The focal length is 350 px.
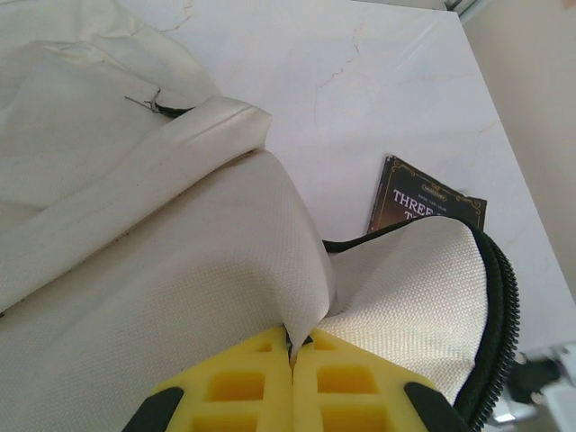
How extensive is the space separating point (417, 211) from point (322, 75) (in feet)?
0.661

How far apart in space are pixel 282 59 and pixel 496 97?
0.417 m

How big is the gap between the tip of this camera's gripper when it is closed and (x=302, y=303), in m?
0.011

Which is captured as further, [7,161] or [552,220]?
[552,220]

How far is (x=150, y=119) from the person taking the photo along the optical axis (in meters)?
0.303

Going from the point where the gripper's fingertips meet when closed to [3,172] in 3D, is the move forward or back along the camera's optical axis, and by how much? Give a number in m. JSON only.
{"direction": "forward", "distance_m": 0.156}

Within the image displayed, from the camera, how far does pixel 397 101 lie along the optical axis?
18.65 inches

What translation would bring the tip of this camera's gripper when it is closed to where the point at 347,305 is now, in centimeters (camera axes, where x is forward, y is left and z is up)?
(0.5, -1.5, 0.9)

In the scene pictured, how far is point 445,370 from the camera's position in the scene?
9.5 centimetres

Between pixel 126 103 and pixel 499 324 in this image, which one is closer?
pixel 499 324

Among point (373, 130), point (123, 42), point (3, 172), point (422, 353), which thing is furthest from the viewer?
point (373, 130)

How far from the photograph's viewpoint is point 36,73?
280mm

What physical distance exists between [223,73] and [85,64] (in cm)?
13.2

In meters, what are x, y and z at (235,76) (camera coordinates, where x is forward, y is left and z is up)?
(0.382, 0.058, 0.148)

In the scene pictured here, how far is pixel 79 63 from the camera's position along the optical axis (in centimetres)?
30.0

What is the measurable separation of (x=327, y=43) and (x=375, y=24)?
0.103m

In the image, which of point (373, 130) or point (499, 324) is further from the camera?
point (373, 130)

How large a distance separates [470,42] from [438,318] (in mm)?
695

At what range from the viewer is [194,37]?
37.4 centimetres

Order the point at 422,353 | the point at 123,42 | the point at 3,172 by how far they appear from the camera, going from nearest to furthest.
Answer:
the point at 422,353 < the point at 3,172 < the point at 123,42

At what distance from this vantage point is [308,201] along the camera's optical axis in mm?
377

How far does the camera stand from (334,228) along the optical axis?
38.1 cm

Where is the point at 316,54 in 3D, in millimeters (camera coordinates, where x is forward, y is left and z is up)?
(438, -34, 198)

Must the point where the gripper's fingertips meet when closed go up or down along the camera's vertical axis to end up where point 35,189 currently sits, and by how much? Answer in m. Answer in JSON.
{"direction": "up", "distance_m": 0.052}

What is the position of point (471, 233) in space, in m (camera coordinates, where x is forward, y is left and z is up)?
(0.111, -0.058, -0.006)

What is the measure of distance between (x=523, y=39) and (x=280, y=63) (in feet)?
1.395

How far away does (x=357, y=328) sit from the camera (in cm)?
9.2
